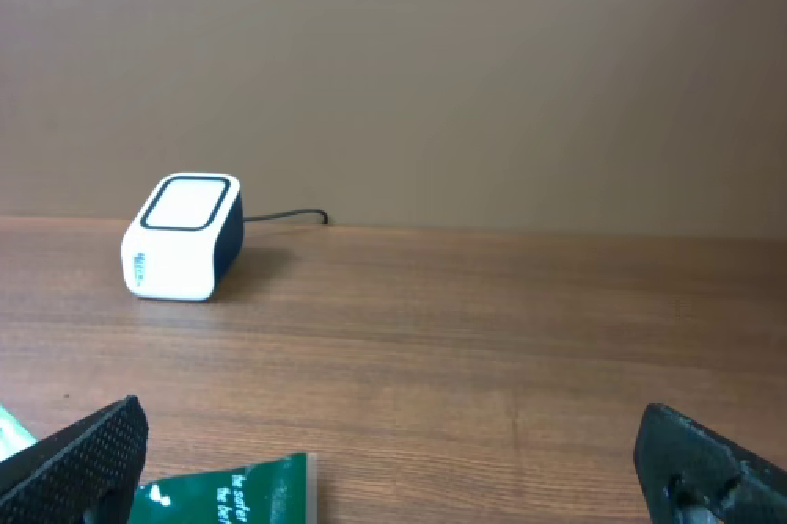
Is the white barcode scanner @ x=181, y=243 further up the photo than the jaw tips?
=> yes
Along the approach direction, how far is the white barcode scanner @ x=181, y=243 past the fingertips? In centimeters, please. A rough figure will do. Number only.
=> 34
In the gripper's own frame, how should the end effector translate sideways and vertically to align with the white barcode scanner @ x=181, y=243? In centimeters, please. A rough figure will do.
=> 19 to the left, 12 down
